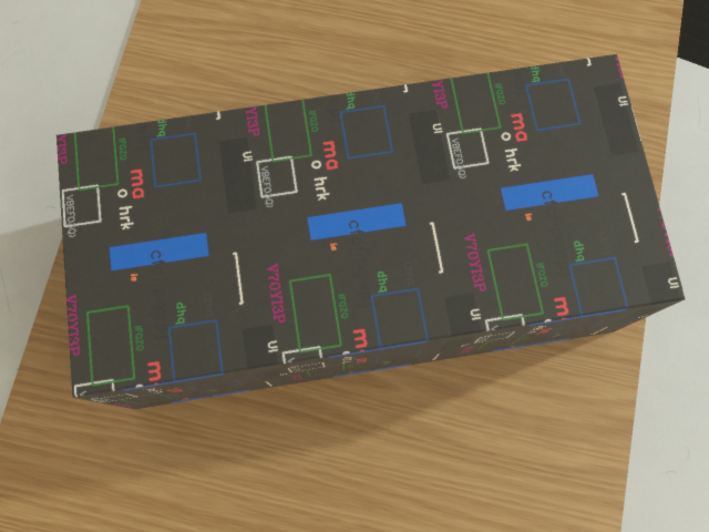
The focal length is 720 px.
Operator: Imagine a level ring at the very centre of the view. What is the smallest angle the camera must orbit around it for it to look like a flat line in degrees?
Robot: 76 deg
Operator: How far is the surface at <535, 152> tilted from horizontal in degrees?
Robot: 0 deg
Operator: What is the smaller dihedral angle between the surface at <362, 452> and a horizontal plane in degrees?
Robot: 0 deg
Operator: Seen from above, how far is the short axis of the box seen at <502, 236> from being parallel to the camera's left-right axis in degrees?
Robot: 80 deg
